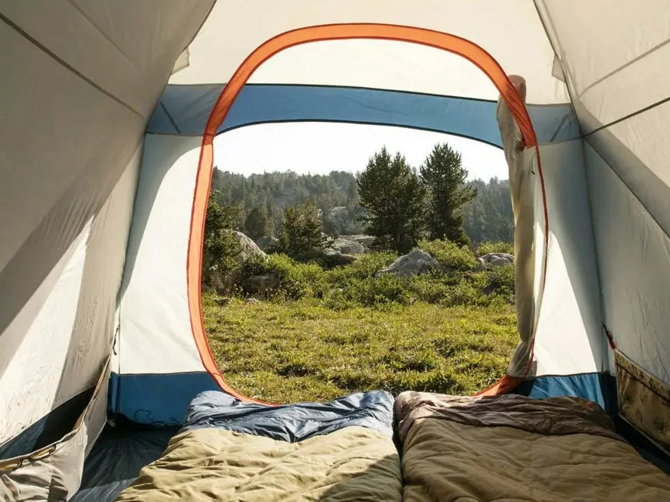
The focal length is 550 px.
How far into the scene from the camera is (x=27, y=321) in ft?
5.06

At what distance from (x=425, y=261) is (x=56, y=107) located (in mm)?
8646

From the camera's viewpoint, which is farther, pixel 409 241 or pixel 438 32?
pixel 409 241

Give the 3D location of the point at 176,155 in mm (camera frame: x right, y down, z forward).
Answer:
(-726, -436, 2500)

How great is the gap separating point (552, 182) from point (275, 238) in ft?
37.4

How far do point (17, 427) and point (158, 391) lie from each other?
2.97ft

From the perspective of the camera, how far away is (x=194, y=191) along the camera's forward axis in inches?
101

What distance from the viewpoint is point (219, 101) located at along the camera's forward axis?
2.45m

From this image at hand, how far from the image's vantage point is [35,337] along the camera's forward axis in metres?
1.62

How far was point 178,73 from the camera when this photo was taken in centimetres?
241

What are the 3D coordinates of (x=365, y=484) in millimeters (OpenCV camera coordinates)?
(80, 617, 1456)

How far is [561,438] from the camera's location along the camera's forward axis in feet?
6.06

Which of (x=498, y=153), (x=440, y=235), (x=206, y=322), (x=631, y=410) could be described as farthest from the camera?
(x=440, y=235)

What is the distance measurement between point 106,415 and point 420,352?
3229 mm

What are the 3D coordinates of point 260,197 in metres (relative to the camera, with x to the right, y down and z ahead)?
(-2.57, -1.84, 18.98)

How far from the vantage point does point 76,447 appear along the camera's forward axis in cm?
189

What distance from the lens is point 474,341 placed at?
524cm

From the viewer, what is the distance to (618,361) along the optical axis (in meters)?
2.27

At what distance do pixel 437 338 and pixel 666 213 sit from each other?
3788mm

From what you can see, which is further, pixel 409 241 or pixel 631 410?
pixel 409 241

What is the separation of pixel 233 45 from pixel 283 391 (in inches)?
97.1

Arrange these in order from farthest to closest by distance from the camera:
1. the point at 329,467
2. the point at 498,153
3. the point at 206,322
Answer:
the point at 206,322
the point at 498,153
the point at 329,467

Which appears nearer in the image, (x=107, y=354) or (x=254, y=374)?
(x=107, y=354)
